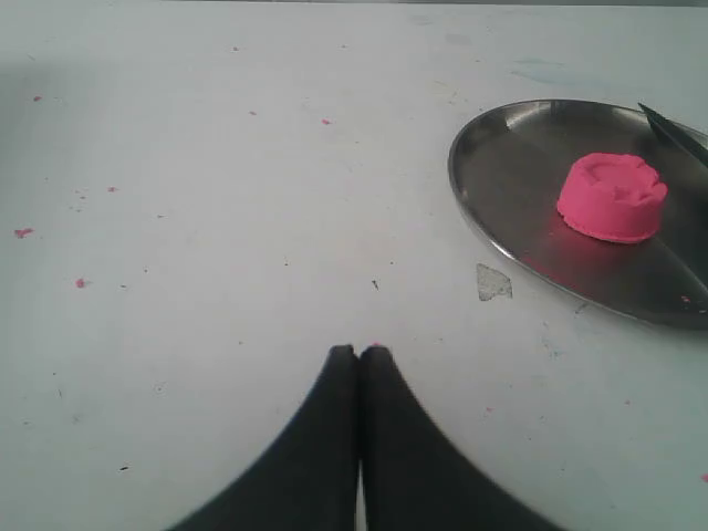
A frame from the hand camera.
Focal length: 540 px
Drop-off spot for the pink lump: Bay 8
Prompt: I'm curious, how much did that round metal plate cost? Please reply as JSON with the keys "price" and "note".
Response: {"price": null, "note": "The photo can't show what the plate cost."}

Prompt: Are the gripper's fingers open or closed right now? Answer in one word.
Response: Closed

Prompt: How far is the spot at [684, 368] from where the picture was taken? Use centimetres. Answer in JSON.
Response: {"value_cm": 27.8}

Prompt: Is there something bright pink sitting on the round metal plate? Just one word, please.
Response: Yes

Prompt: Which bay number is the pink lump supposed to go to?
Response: The pink lump should go to bay 8.

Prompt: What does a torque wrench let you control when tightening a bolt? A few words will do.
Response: How tightly it's turned

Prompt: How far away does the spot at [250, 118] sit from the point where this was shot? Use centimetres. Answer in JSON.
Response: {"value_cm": 44.6}

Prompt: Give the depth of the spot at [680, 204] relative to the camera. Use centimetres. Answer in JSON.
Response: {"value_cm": 38.2}

